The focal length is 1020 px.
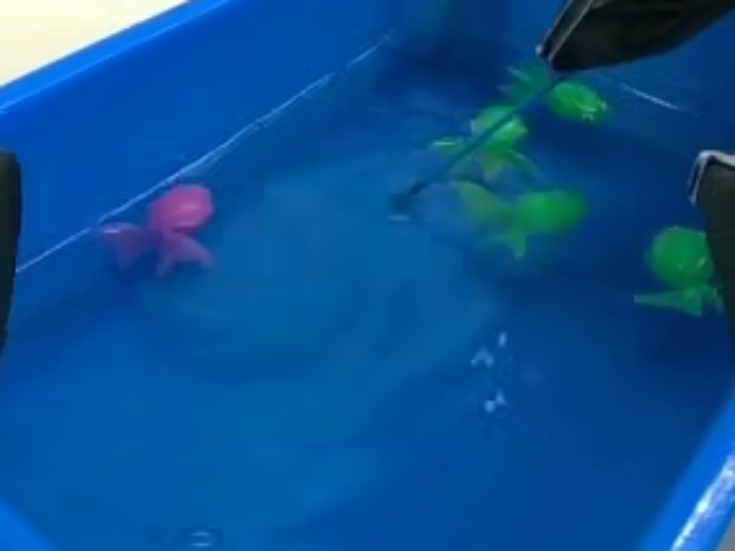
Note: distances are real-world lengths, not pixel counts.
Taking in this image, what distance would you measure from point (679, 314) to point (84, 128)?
0.16m

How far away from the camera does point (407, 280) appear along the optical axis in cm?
28.2

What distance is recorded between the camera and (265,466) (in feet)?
0.76

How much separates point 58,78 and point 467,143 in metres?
0.14

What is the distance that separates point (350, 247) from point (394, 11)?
103mm

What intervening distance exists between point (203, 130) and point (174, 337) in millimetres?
70

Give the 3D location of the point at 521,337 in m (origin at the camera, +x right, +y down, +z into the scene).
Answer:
(0.039, 0.015, 0.265)

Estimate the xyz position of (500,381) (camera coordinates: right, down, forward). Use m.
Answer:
(0.032, 0.026, 0.253)

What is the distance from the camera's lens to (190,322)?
0.867ft

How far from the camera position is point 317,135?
0.33m

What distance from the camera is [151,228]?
28.7cm

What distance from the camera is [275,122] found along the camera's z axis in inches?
12.85

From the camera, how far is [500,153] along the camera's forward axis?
328mm

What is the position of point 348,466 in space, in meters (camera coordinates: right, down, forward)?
(-0.005, 0.043, 0.232)

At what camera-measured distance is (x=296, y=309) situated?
270mm

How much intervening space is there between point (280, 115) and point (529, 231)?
90 mm

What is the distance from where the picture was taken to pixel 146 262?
0.28 metres

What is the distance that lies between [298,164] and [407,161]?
3.5 cm
